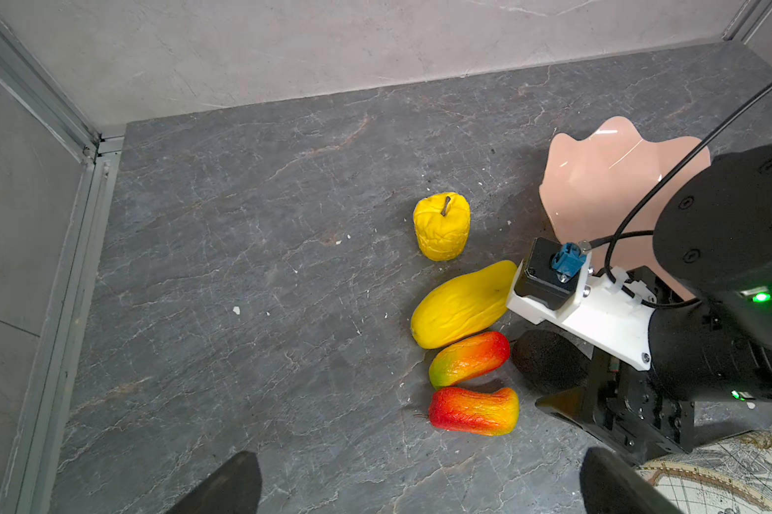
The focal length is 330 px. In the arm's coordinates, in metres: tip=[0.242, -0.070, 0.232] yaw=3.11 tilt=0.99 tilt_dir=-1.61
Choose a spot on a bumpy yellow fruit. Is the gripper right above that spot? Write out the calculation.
Bumpy yellow fruit: at (463, 305)
Spot straight below the gripper: (413, 487)
Offset right in the picture: about 0.048 m
Offset up in the picture: about 0.145 m
Picture right, in the arm's axes = (cos(yaw), sin(yaw)) = (cos(3.11), sin(3.11)) = (-1.000, 0.032)
Picture up, in the arm's axes = (-sin(yaw), cos(yaw)) = (-0.032, -1.000)
Move = offset right * picture right + offset up * picture up = 0.048 * (-1.000, 0.032) + 0.145 * (-0.032, -1.000) = (-0.053, -0.143) m
Target = tip + move = (0.242, -0.070) + (-0.053, -0.143) = (0.189, -0.213) m
Length of the move = sqrt((-0.053)^2 + (-0.143)^2) = 0.153 m
Lined up (within 0.02 m)? 0.153 >= 0.02, so no
